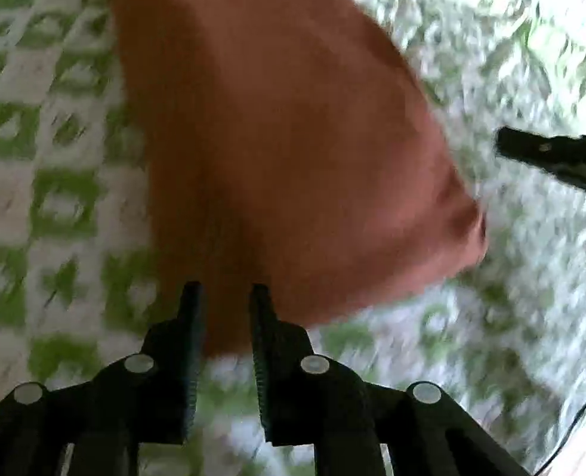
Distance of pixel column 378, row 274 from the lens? 21.0 cm
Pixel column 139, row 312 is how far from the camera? 16.8 cm
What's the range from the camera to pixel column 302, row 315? 18.3 cm
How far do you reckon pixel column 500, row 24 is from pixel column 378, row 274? 58.7 cm
